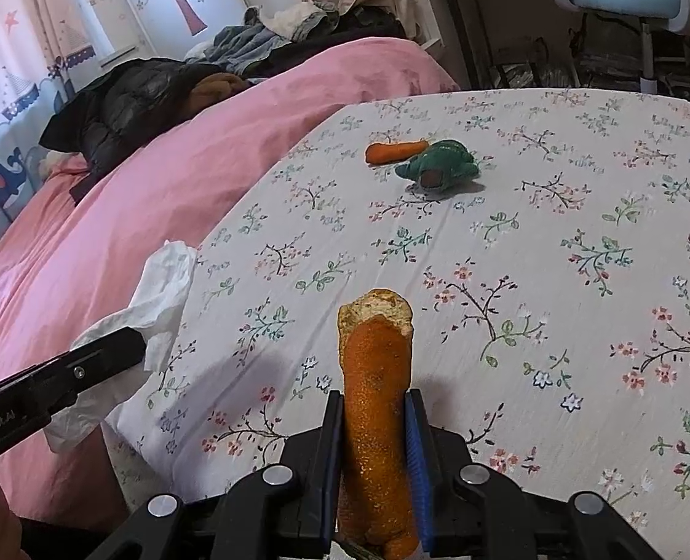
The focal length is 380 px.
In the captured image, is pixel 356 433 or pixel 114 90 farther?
pixel 114 90

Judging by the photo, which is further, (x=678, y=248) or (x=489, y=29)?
(x=489, y=29)

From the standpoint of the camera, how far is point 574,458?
116mm

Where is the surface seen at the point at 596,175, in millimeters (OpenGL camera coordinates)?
(189, 84, -235)

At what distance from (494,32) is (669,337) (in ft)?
5.496

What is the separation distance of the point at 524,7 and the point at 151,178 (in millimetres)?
1557

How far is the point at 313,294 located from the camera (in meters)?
0.250

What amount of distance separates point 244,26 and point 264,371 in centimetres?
121.2

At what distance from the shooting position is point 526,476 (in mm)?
120

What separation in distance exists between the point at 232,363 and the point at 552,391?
0.601 feet

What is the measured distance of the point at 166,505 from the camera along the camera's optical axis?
6.0cm

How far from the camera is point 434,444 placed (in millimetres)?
90

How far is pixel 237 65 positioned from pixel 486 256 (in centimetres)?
99.7

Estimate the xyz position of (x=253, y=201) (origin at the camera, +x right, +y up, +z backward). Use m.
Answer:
(-0.099, 0.085, -0.394)

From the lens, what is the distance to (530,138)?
30.2 centimetres

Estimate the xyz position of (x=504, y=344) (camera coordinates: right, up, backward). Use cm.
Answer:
(7.7, -3.1, -17.0)

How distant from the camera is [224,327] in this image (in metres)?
0.258

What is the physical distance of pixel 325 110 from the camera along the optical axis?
20.47 inches

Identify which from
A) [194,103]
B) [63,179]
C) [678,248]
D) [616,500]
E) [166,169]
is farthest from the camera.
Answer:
[63,179]

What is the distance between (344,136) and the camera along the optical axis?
44.2cm

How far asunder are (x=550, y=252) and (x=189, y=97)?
0.996 meters

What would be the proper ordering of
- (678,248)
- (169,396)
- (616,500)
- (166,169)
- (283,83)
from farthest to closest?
(283,83) > (166,169) > (169,396) > (678,248) > (616,500)

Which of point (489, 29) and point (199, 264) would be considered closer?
point (199, 264)
